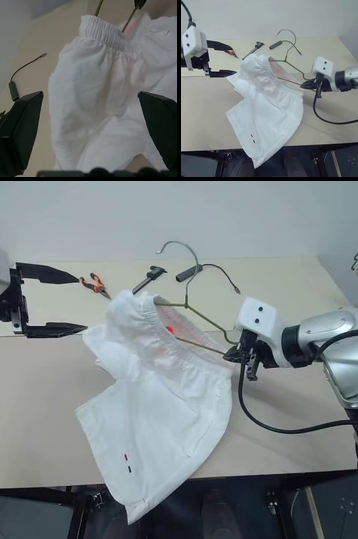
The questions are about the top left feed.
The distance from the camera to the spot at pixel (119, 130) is 26.5 centimetres.
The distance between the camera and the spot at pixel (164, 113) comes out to 7.9 centimetres.
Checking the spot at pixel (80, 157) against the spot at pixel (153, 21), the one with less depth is the spot at pixel (80, 157).
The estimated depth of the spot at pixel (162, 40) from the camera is 33.0 centimetres.
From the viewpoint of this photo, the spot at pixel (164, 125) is 7.8 centimetres away.
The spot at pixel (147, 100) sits 9.9 centimetres from the camera.
